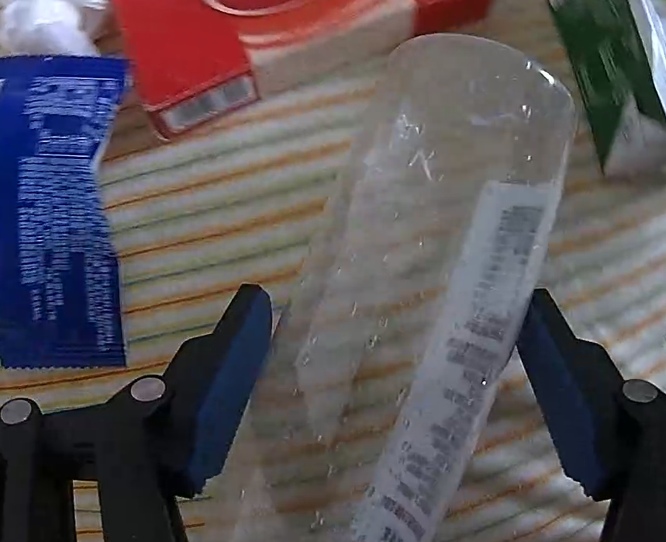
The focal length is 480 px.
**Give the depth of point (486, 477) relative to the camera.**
Around 13.8 cm

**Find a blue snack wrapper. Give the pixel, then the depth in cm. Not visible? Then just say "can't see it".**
(30, 212), 11.8 cm

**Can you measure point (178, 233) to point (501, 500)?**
Around 13.4 cm

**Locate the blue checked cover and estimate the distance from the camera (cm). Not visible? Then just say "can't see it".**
can't see it

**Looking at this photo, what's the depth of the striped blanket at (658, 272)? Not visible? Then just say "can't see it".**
Around 14.8 cm

